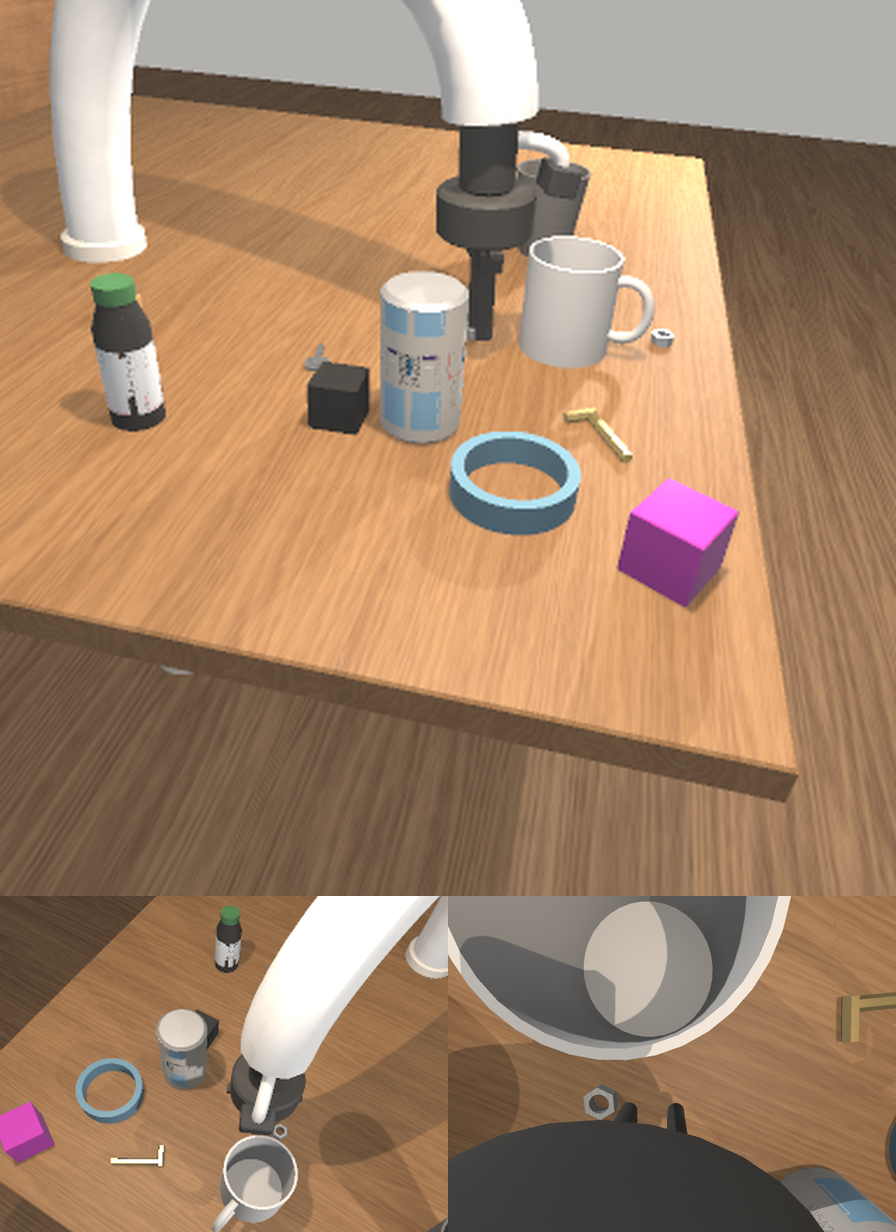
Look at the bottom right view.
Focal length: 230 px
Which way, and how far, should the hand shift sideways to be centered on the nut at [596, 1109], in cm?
I'd say 3.9 cm to the left.
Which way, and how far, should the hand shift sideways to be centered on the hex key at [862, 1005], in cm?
I'd say 12.9 cm to the right.
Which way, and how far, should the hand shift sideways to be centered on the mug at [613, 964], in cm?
I'd say 2.5 cm to the left.
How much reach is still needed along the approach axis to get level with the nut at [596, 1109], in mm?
Around 17 mm forward.
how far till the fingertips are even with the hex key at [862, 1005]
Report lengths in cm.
That'd be 1.6 cm.
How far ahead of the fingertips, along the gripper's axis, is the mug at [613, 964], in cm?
2.2 cm in the pointing direction.
